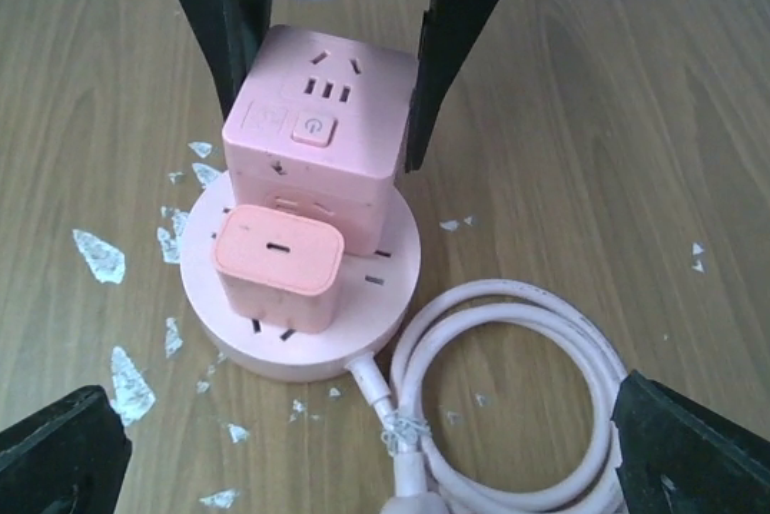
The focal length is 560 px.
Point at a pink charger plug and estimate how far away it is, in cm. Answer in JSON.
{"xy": [315, 125], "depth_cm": 18.7}
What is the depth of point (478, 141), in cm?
30.3
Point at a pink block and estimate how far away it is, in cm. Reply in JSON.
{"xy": [276, 258], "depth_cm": 18.7}
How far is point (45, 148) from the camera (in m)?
0.290
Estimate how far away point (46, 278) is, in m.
0.256
